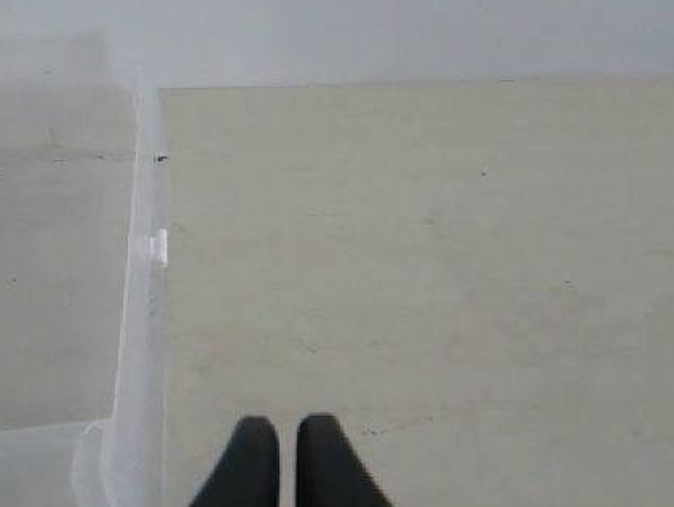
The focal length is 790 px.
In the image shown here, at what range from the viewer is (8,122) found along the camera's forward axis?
0.579 metres

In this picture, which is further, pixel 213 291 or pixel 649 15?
pixel 649 15

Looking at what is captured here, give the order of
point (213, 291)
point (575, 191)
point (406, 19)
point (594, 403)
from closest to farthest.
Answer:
point (594, 403)
point (213, 291)
point (575, 191)
point (406, 19)

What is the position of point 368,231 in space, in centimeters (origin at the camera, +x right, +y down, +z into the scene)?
(1.9, -1.4, 49.0)

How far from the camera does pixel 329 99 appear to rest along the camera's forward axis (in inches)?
25.88

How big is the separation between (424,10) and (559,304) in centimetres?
30.9

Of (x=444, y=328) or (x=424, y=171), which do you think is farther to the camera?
(x=424, y=171)

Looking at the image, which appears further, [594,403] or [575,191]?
[575,191]

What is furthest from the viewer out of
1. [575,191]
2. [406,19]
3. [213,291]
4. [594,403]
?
[406,19]

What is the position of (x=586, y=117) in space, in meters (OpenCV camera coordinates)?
(0.196, -0.107, 0.635)

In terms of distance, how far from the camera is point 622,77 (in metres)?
0.701

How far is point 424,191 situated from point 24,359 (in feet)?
0.907

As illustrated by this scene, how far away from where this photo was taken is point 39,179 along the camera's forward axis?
0.525m

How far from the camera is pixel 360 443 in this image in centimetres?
34.7

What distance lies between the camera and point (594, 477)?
0.337m

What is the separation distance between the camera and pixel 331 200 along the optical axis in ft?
1.703

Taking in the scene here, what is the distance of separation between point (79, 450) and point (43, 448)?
0.013 meters

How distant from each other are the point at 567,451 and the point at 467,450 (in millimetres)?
43

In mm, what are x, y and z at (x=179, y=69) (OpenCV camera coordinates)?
(-130, -152, 649)

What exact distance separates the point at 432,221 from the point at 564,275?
89 millimetres

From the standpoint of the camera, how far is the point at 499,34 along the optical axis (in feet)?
2.167

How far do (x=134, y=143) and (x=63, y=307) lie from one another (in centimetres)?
19.9

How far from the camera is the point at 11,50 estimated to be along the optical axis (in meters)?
0.626
